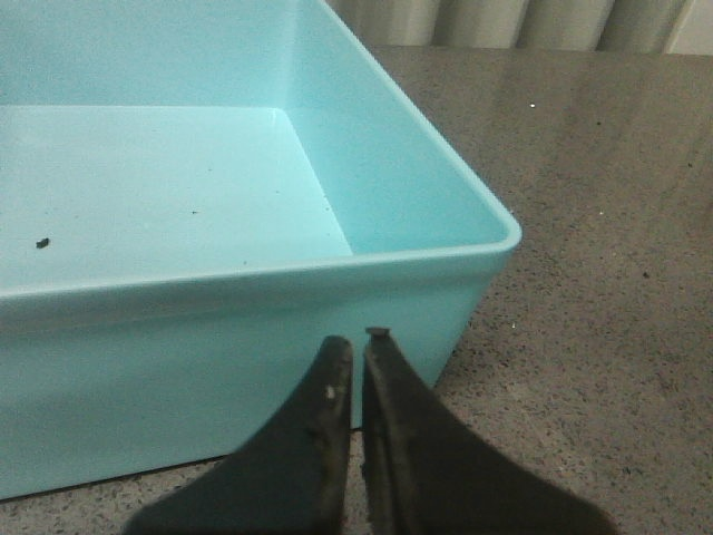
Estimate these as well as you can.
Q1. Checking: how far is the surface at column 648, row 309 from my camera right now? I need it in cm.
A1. Approximately 33.0 centimeters.

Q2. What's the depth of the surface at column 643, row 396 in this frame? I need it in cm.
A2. Close to 27.5 centimeters.

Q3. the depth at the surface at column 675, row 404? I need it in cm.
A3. Close to 27.5 centimeters.

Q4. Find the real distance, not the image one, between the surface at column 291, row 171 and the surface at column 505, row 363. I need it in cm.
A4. I'd say 19.0 centimeters.

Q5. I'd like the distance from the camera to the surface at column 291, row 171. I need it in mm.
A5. The depth is 375 millimeters.

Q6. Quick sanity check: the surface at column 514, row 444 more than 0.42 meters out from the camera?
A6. no

